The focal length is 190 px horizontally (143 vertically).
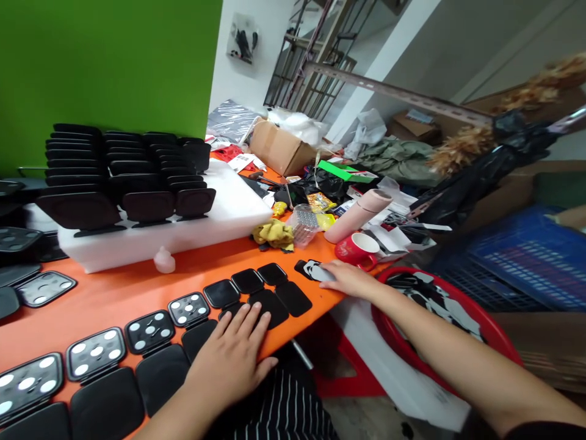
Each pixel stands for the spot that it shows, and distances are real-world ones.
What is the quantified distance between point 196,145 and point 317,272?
0.481m

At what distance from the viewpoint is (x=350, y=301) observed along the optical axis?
0.555 meters

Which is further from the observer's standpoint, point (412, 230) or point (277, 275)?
point (412, 230)

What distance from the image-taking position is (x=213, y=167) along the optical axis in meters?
0.512

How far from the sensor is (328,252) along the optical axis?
572 millimetres

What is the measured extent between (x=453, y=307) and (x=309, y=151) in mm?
793

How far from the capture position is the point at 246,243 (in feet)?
1.599

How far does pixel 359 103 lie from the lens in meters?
1.916

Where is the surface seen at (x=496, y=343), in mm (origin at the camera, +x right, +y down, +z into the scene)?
(484, 395, 517)

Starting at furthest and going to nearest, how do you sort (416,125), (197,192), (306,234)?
(416,125)
(306,234)
(197,192)

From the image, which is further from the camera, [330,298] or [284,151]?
[284,151]

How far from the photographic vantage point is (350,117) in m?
1.936

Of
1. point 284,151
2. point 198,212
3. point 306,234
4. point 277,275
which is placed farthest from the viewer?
point 284,151

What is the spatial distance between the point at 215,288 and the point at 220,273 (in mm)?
41

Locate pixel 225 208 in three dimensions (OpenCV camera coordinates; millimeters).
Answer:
(-143, -31, 388)

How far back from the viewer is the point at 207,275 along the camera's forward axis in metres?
0.374

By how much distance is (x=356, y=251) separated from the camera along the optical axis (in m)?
0.518

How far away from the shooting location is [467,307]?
578 mm

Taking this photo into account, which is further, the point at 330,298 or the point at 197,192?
the point at 330,298

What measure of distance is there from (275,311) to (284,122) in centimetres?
84.1

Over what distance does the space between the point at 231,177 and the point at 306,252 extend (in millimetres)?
332

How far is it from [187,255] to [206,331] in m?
0.188

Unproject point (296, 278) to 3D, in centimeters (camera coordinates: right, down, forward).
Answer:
(0.6, 18.3, 45.4)
